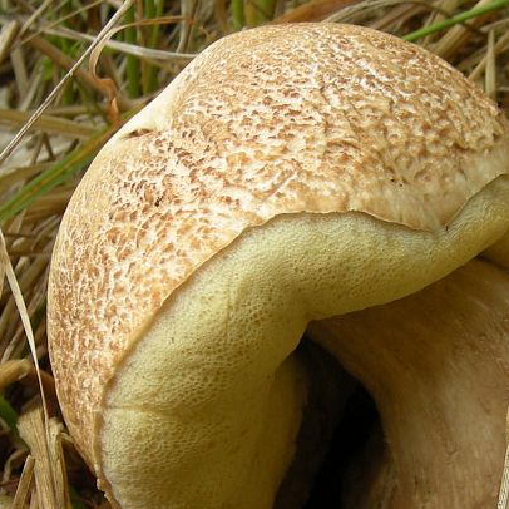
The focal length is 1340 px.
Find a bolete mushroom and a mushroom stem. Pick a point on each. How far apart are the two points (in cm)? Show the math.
Bolete mushroom: pixel (262, 257), depth ~ 21.2 cm
Mushroom stem: pixel (444, 429), depth ~ 26.3 cm
Offset across the image ~ 4.7 cm
Depth offset = 26.3 - 21.2 = 5.1 cm
Total distance = sqrt(offset across the image**2 + depth offset**2) = sqrt(4.7**2 + 5.1**2) = 6.9 cm
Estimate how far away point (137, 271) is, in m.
0.219
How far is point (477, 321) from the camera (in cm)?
26.1
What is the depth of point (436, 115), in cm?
22.9
